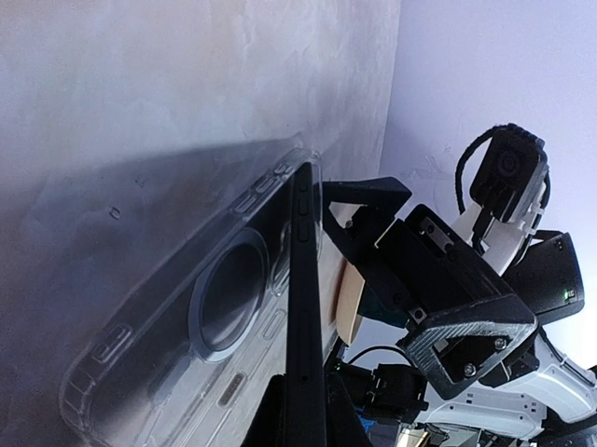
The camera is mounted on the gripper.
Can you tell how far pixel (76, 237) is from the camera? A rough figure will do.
6 centimetres
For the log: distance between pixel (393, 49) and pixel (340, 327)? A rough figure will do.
36 centimetres
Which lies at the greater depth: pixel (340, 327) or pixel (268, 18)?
pixel (340, 327)
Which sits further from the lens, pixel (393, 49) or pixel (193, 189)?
pixel (393, 49)
